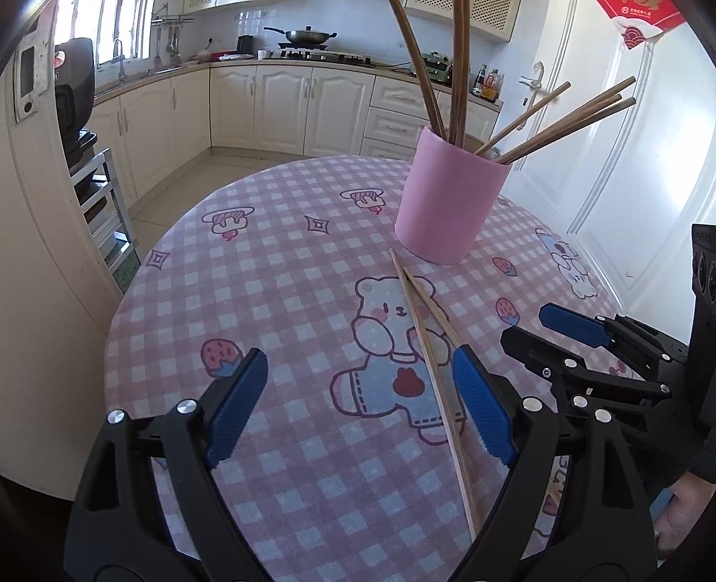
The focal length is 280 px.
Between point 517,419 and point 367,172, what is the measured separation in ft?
1.130

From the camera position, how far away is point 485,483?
11.8 cm

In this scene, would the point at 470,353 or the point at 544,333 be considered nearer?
the point at 470,353

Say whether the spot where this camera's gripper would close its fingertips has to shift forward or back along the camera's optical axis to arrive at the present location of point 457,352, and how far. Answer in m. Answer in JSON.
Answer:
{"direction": "back", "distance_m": 0.019}

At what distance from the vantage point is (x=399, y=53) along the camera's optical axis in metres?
1.601

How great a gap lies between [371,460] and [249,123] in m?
2.111

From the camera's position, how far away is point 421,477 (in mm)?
121

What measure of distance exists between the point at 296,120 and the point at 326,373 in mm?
1894

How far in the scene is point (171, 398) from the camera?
123mm

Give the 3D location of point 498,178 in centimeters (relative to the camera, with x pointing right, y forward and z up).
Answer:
(10.8, 18.8, 7.6)

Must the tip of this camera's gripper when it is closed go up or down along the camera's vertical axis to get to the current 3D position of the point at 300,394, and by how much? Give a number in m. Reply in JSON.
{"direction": "down", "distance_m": 0.033}

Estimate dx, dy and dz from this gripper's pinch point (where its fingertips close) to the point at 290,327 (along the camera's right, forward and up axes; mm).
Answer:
(-46, 46, 1)

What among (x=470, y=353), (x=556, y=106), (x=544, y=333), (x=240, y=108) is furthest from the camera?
(x=240, y=108)

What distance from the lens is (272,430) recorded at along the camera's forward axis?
12.8 centimetres

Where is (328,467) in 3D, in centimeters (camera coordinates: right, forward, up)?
(-1.7, 11.9, -10.1)

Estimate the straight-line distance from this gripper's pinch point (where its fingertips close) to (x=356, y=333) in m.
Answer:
0.052

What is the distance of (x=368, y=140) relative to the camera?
66.48 inches

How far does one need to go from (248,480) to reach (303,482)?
0.029 meters

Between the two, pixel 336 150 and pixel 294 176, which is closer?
pixel 294 176

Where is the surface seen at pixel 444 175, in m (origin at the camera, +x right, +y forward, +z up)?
(0.064, 0.193, 0.076)

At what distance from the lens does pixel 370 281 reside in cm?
21.7

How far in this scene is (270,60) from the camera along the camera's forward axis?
1325mm

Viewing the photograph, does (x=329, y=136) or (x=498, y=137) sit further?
(x=329, y=136)

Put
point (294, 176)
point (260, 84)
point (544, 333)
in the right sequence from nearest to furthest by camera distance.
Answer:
point (544, 333) → point (294, 176) → point (260, 84)

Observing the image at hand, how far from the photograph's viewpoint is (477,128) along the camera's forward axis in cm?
147.2

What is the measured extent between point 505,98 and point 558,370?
1.862 m

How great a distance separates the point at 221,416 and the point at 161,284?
0.158 metres
